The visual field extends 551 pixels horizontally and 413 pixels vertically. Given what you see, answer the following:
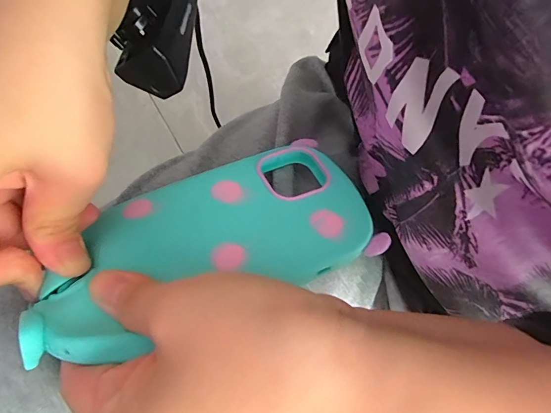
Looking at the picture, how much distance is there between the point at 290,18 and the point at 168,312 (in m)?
0.849

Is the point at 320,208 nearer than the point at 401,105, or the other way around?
the point at 401,105

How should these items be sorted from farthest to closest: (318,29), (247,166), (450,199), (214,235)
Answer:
(318,29)
(247,166)
(214,235)
(450,199)

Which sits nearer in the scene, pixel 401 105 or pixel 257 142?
pixel 401 105

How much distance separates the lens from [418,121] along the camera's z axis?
14.0cm

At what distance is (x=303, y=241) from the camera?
18.3 centimetres

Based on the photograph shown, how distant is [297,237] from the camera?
0.184m

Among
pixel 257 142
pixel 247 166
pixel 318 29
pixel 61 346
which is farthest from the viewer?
pixel 318 29

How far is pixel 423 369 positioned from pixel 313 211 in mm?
99

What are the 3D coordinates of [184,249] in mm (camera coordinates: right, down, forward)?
(-42, 20, 177)

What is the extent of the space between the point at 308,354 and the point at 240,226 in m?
0.089

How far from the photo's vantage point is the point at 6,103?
0.128 metres

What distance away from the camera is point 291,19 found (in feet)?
2.743

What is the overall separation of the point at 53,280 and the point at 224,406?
101mm

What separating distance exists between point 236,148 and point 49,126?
0.422 feet

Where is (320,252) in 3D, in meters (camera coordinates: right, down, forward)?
(0.021, 0.022, 0.180)

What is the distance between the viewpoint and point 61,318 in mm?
147

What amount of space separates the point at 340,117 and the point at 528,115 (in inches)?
7.31

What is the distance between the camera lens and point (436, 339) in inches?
4.79

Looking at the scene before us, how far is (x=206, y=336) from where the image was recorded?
11.0cm

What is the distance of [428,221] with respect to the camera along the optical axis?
0.179 meters

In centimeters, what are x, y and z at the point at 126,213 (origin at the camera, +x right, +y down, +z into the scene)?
(-7.4, 0.4, 19.1)
